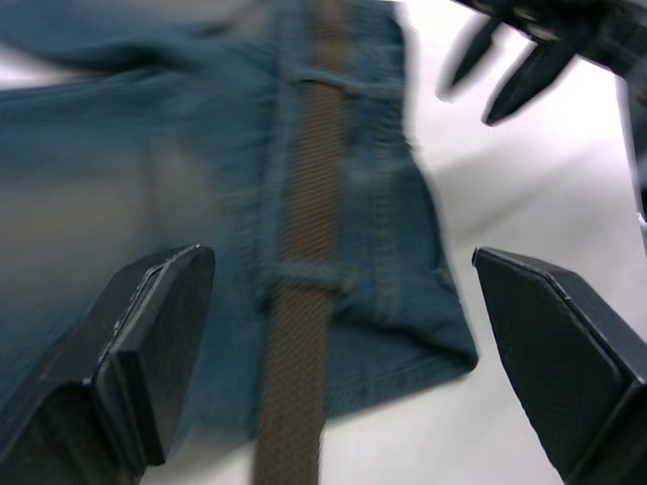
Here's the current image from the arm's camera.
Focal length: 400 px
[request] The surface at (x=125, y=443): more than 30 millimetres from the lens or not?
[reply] yes
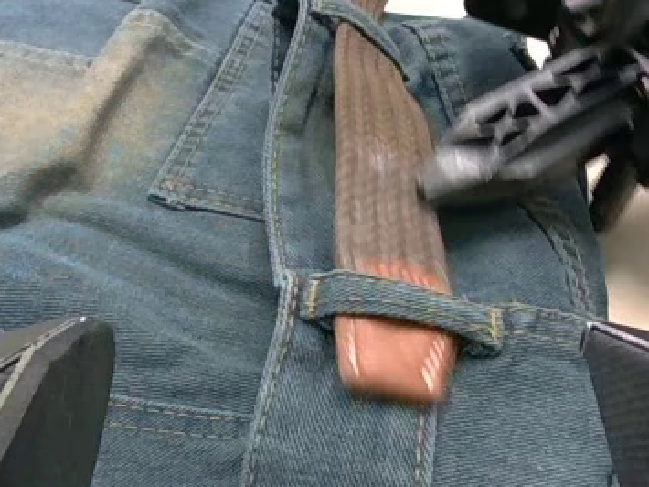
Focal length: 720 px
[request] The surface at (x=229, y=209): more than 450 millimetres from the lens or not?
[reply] no
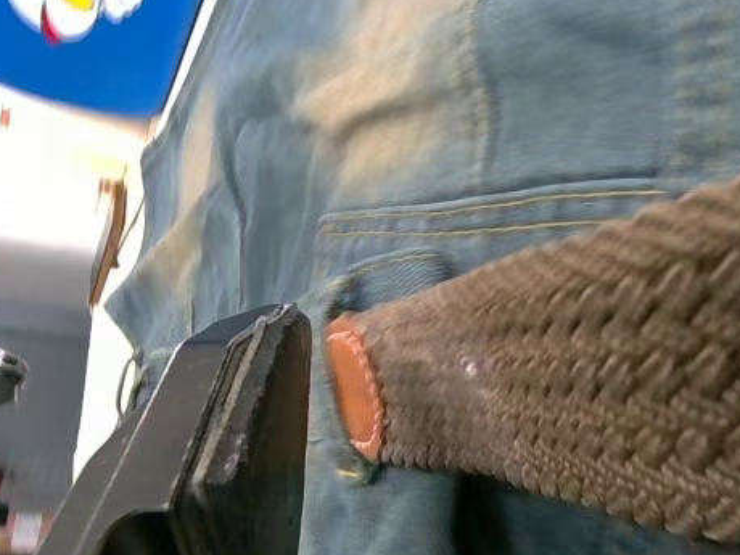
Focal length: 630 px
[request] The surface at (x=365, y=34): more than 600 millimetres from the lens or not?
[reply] no
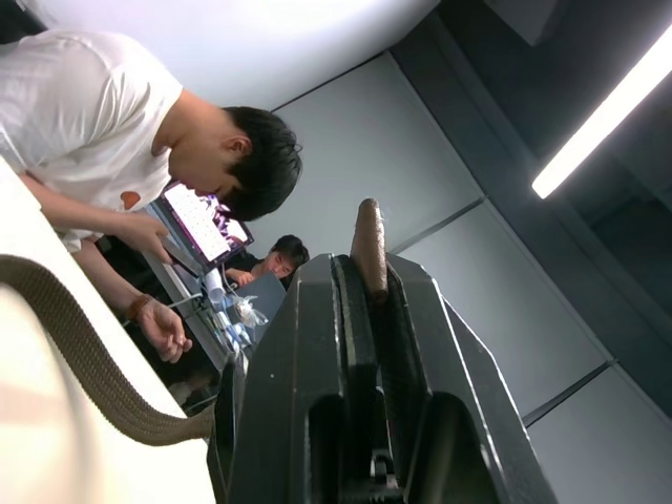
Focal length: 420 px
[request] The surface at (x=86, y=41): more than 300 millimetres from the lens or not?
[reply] yes
